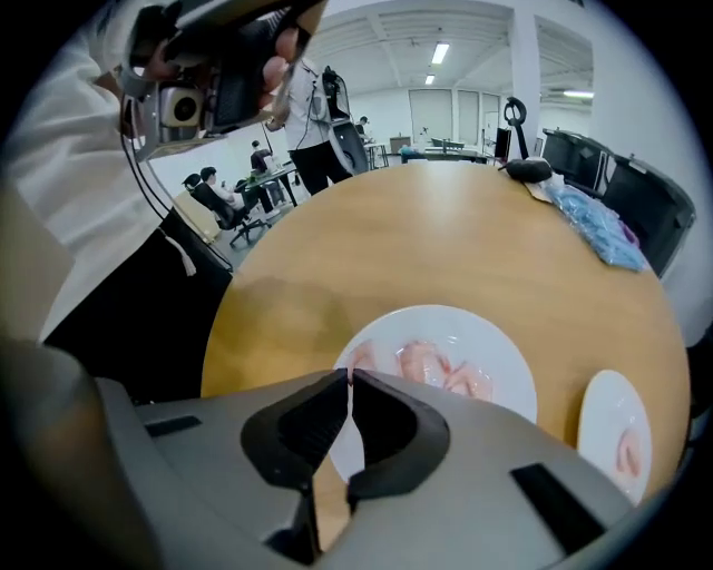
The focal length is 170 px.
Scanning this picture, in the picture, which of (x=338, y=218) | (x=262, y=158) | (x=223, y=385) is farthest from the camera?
(x=262, y=158)

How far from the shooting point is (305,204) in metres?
0.396

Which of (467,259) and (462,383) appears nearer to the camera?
(462,383)

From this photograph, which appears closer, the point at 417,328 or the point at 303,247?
the point at 417,328

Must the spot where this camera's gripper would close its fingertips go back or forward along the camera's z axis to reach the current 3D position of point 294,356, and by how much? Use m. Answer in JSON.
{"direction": "forward", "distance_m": 0.038}

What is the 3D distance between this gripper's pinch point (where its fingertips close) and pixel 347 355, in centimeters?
1.9

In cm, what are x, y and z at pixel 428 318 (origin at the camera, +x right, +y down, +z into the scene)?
(6.3, 2.6, 13.3)

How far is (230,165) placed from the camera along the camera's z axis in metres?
2.340

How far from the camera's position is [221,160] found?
2.180 metres

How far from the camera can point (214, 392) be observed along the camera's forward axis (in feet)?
0.427

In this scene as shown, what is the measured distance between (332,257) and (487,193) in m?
0.369

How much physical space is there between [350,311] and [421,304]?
6.9 centimetres

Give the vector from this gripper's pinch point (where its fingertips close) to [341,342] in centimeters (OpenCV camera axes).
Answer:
(-0.3, -0.5, 3.9)

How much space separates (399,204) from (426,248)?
0.146 meters

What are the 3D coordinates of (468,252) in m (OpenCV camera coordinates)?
(0.144, -0.045, 0.183)

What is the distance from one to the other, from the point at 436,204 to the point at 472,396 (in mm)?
306

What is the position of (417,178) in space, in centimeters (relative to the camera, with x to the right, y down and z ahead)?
(17.0, -29.1, 38.4)

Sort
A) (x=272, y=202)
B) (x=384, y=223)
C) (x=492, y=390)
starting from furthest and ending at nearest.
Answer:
(x=272, y=202), (x=384, y=223), (x=492, y=390)

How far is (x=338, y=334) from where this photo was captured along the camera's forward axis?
151mm

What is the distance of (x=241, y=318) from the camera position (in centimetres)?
18.9

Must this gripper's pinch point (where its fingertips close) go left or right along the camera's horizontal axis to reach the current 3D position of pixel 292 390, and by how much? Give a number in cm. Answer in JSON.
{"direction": "left", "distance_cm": 2.4}

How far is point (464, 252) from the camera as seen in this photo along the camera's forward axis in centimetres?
18.5

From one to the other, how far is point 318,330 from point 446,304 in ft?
0.410

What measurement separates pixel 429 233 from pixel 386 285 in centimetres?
11.5

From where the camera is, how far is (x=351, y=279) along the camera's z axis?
19.2 cm

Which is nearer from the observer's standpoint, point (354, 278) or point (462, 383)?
point (462, 383)

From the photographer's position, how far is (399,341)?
5.04 inches
